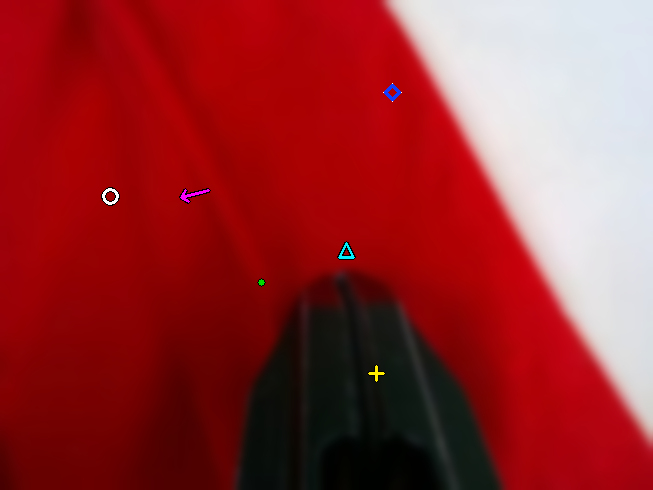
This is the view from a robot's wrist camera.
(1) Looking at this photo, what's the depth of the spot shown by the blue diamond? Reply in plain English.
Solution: 10.9 centimeters from the camera.
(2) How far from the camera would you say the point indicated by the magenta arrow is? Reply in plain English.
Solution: Maybe 9.6 centimeters.
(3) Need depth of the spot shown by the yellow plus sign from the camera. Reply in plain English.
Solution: Roughly 6.2 centimeters from the viewpoint.
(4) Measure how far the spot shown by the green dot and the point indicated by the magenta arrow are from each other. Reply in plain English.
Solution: roughly 2.6 centimeters
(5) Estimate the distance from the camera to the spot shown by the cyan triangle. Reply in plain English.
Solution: The depth is 9.6 centimeters.
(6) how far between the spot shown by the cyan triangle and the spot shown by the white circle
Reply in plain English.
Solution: I get 5.5 centimeters.
